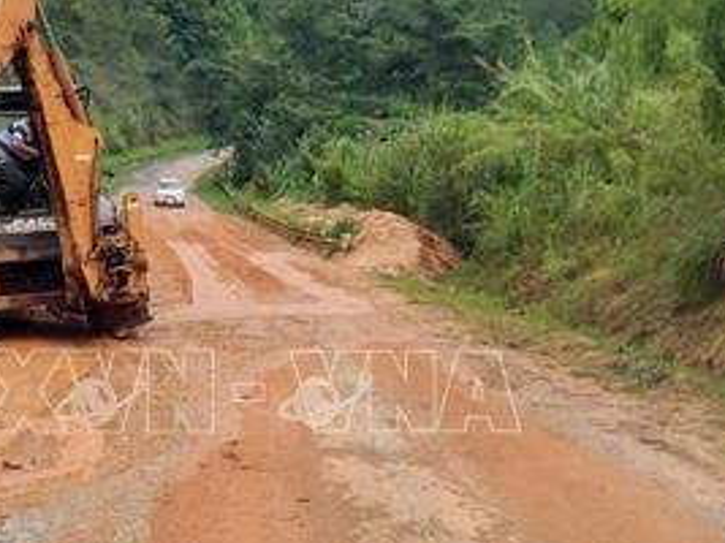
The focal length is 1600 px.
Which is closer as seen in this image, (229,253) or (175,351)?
(175,351)

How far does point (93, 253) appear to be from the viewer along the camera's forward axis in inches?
573

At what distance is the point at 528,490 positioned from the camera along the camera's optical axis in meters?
8.91

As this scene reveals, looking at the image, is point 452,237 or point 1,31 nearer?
point 1,31

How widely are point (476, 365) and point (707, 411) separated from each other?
2916 millimetres

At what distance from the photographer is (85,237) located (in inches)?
572

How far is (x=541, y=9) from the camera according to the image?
2699 inches

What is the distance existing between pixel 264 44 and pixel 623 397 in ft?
174

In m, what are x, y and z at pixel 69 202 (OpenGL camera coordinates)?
(-2.68, 0.64, -14.51)

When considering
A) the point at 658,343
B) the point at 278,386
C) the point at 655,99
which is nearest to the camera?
the point at 278,386

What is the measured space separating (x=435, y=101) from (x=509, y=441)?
1436 inches

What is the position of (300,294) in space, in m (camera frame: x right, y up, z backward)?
(-0.88, -0.32, -22.54)

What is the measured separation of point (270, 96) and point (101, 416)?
4679 cm

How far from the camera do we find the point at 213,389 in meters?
12.4

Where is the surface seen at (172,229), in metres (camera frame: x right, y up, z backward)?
(-4.83, 1.07, -40.52)

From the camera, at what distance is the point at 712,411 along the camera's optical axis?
12323 millimetres

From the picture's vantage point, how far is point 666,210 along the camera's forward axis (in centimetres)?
1864

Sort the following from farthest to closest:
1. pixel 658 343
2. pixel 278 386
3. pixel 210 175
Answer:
pixel 210 175 → pixel 658 343 → pixel 278 386

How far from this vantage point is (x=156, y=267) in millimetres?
27419

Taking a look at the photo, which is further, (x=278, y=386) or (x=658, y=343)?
(x=658, y=343)

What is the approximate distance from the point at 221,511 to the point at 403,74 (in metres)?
41.2

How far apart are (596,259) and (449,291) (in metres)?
4.07

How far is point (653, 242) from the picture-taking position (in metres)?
18.4
